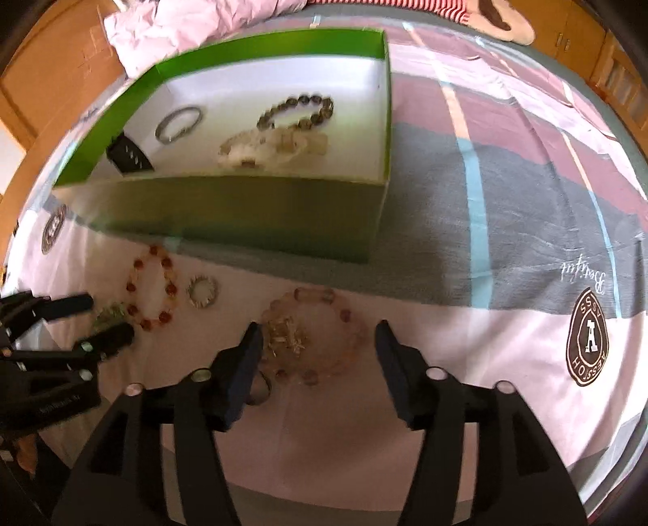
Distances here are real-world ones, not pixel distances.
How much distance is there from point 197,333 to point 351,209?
0.118m

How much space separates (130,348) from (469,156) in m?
0.313

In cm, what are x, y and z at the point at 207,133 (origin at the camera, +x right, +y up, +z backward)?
(-11.3, 13.1, -20.8)

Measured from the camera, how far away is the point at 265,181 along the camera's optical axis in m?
0.088

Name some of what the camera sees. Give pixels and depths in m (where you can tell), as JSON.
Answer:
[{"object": "clear pink bracelet", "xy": [316, 336]}, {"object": "green box", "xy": [242, 211], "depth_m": 0.111}, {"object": "small ring", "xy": [259, 390]}, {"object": "bedsheet", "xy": [465, 336], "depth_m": 0.124}]

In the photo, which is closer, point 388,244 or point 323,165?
point 388,244

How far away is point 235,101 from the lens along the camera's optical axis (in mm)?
227

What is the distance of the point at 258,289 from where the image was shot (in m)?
0.146

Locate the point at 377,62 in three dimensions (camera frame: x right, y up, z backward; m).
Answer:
(0.057, 0.200, -0.183)

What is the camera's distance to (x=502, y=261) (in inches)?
5.44

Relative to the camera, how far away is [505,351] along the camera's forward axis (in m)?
0.116

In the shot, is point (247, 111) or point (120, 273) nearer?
point (120, 273)

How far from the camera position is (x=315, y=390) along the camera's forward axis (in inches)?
4.81

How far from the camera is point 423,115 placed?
0.646ft

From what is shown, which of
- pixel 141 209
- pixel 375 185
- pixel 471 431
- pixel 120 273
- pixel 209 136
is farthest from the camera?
pixel 209 136

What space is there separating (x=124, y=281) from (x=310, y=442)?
0.179m

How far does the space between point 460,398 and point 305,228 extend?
0.097m

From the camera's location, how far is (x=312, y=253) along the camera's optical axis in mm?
146
